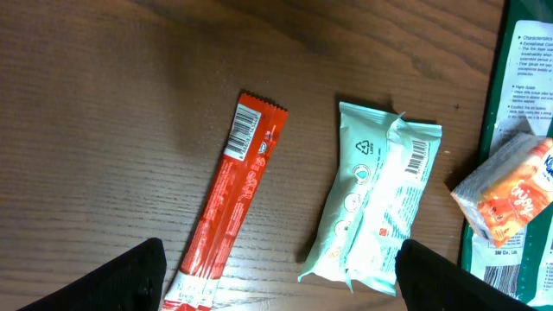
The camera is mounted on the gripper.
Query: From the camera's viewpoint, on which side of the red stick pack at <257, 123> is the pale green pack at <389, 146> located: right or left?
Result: Right
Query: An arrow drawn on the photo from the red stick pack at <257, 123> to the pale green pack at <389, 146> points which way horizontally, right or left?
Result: Right
